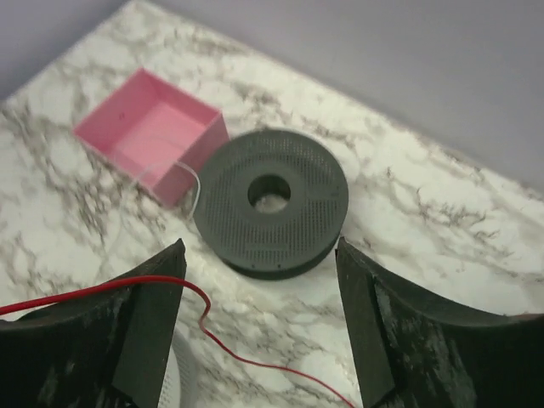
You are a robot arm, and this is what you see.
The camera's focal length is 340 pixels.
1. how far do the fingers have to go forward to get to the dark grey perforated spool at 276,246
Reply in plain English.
I'd say 13.9 centimeters.
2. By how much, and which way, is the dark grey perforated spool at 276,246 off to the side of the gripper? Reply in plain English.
Roughly 1.0 centimeters to the right for the dark grey perforated spool at 276,246.
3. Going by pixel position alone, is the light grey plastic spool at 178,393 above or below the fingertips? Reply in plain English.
The light grey plastic spool at 178,393 appears below the fingertips in the photo.
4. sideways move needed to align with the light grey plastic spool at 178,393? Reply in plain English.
9.3 centimeters to the left.
